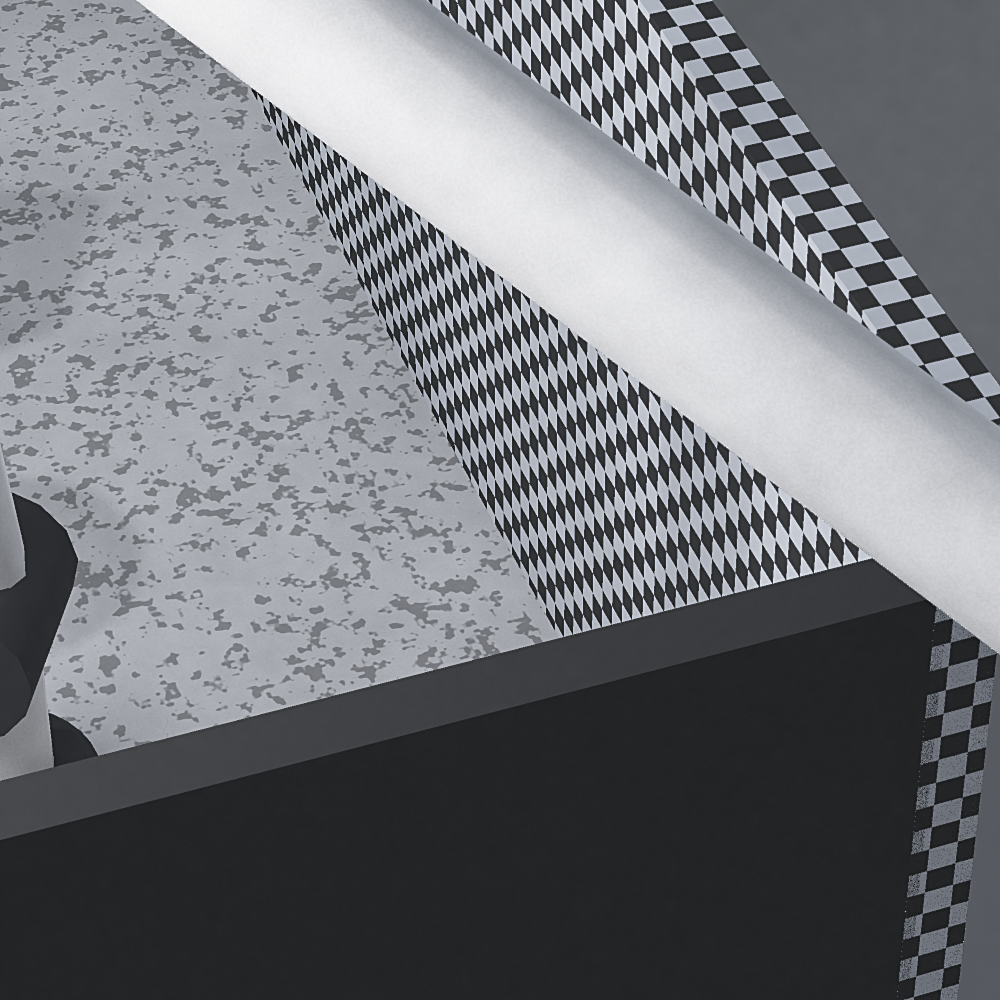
Input: How far off is the point at [328, 148] from whoever took this picture in m? Reply in plain English.
Output: About 1.51 m.
Input: The point at [48, 642] is how far from the camera in m? Reply in plain English.
Output: The depth is 1.20 m.
Input: What's the range from the camera to the point at [897, 48] in m? Reply in plain English.
Output: Approximately 2.85 m.
Input: Is the point at [61, 534] nearer to the camera than the point at [425, 326], or the other way round? Reply in plain English.
Output: The point at [61, 534] is the nearer one.
Input: Given the point at [711, 414] and the point at [66, 553], return the one farther from the camera. Reply in plain English.
Output: That would be the point at [66, 553].
Input: Estimate the distance that separates the point at [66, 553] and the point at [425, 326]. [m] Reply in plain English.
Output: I get 0.26 m.
